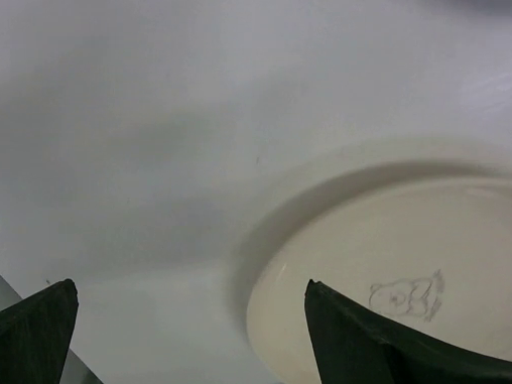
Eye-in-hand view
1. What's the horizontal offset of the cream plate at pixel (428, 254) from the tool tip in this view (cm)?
Right by 13.6 cm
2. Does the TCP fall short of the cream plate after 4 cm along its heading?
Yes
